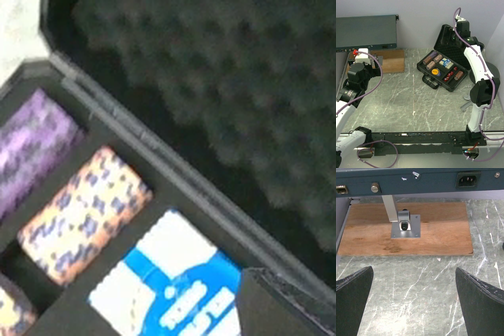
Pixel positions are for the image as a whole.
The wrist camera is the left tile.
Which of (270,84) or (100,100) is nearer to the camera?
(270,84)

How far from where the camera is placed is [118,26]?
361 mm

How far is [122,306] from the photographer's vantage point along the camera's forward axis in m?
0.353

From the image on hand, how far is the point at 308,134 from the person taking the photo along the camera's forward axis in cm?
32.4

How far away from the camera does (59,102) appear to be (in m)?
0.385

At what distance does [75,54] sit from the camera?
381mm

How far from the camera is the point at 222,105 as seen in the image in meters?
0.350

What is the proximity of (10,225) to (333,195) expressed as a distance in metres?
0.169

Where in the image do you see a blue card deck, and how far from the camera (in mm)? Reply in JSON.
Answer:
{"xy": [186, 311], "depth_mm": 349}

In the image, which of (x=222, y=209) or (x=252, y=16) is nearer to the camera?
(x=252, y=16)

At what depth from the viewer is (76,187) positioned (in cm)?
36.3

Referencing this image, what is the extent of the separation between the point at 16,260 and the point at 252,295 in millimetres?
270

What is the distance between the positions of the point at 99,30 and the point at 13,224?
11.5 cm

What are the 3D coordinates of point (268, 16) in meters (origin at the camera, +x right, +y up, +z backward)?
(0.040, 0.062, -0.295)

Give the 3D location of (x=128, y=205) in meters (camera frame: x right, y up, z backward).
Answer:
(-0.021, -0.020, -0.363)

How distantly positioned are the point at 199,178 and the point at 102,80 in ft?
0.248

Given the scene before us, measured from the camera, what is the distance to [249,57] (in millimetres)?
317
